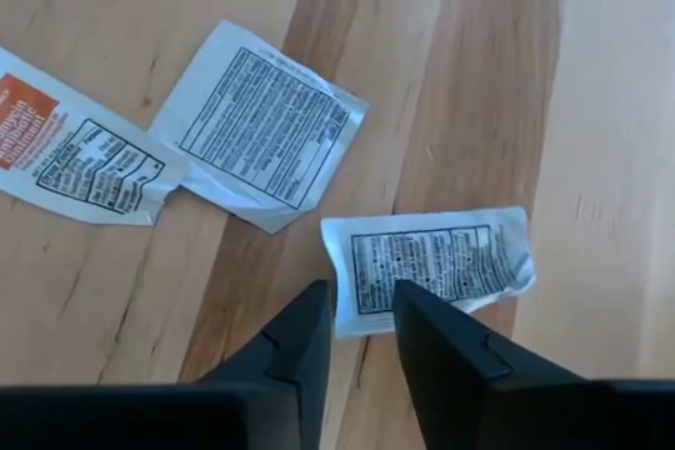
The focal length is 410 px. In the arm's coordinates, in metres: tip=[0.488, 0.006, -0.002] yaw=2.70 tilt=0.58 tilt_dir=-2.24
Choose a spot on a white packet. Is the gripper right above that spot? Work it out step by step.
White packet: at (436, 265)
Where the gripper would land: (366, 294)
Offset right in the image ≈ 0.021 m
Offset up in the image ≈ 0.008 m
Image right, in the arm's axes = (cos(yaw), sin(yaw)) = (cos(2.70), sin(2.70)) = (-0.904, 0.427)
Image up, in the arm's axes = (-sin(yaw), cos(yaw)) = (-0.427, -0.904)
Move = offset right * image right + offset up * image up = 0.021 * (-0.904, 0.427) + 0.008 * (-0.427, -0.904) = (-0.022, 0.002) m
Goal = tip + move = (0.488, 0.006) + (-0.022, 0.002) = (0.466, 0.008) m
Distance to move = sqrt((-0.022)^2 + 0.002^2) = 0.022 m
Lined up (within 0.02 m)? 0.022 >= 0.02, so no
